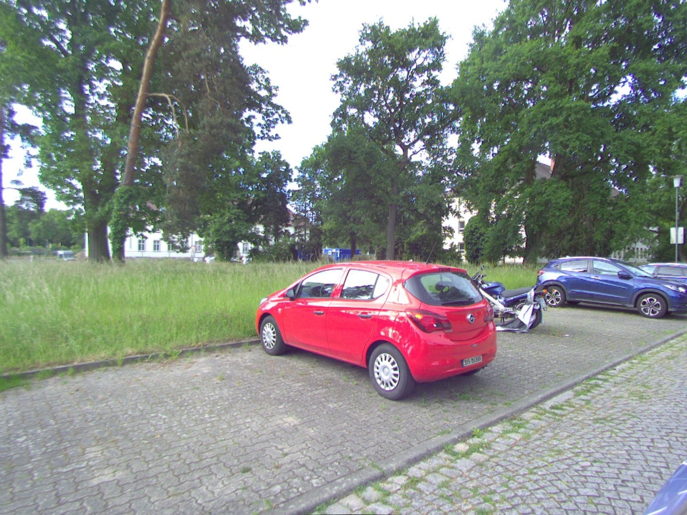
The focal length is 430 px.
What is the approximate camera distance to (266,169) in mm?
54545

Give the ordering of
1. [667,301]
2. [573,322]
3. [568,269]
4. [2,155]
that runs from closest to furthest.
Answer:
[573,322] < [667,301] < [568,269] < [2,155]

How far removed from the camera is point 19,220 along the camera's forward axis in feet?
115

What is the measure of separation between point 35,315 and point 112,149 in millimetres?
20948

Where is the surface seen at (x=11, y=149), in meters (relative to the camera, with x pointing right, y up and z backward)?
(-29.10, 9.15, -38.03)

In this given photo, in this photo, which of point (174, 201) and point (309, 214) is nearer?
point (174, 201)

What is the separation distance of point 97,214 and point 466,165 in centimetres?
2296

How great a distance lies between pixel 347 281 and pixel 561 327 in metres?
5.83

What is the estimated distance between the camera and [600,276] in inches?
485

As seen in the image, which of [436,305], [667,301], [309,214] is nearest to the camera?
[436,305]

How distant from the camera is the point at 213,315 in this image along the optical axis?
24.6 feet

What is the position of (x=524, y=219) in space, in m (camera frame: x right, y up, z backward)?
(13.29, 2.67, -30.84)

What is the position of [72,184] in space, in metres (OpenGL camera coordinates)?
(-17.45, 4.56, -27.92)

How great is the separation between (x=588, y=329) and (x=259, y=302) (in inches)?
273

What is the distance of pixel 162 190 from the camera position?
24.1 metres

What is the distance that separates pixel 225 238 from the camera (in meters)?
49.4

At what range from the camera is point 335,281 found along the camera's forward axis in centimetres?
569

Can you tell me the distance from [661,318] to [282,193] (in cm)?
4637

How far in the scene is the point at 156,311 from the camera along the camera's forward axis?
7.98 metres

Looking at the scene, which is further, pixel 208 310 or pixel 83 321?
pixel 208 310

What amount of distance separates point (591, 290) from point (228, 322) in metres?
10.7

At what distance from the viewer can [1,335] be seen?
5.94 metres

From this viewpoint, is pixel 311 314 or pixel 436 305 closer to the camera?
pixel 436 305
